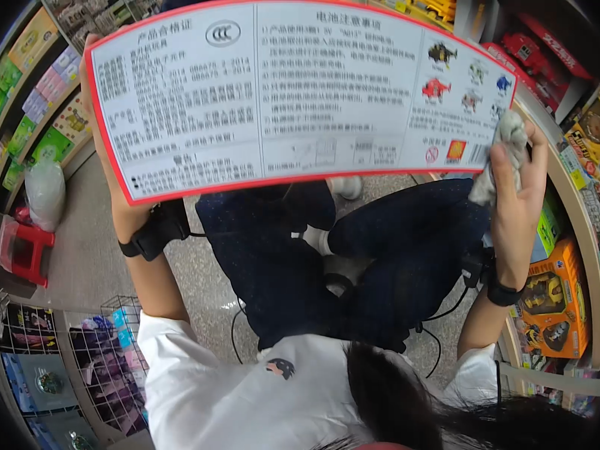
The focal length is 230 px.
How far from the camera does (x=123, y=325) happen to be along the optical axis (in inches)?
18.12

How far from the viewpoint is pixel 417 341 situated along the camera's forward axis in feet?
1.828

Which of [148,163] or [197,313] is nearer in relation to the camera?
[148,163]

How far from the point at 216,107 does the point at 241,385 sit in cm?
28.2

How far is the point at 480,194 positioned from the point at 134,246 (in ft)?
1.082

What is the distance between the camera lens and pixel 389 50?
3.21 inches

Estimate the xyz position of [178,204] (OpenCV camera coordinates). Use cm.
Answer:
(-14.2, -2.3, 24.2)

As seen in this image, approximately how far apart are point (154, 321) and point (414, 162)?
1.147ft

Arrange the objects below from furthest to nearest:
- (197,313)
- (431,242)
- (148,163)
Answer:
(197,313) > (431,242) > (148,163)

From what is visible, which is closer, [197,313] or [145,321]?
[145,321]

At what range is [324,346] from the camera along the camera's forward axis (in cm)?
33.6

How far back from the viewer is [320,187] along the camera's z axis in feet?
1.540

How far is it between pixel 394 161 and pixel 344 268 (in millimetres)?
542

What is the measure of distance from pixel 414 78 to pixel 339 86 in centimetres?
4.4

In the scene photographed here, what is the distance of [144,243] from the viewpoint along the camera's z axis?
19.2 cm

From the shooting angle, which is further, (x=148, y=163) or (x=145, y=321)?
(x=145, y=321)

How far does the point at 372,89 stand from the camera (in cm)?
9.7

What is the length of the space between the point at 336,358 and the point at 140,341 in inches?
11.58

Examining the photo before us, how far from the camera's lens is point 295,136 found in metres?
0.109

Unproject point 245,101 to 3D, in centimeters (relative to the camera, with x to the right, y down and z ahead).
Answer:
(-2.5, -5.6, 9.2)

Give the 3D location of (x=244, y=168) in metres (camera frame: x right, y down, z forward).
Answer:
(-0.029, -0.029, 0.115)

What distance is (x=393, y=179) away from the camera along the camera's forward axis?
71.2 centimetres

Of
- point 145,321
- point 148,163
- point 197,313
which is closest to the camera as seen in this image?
point 148,163
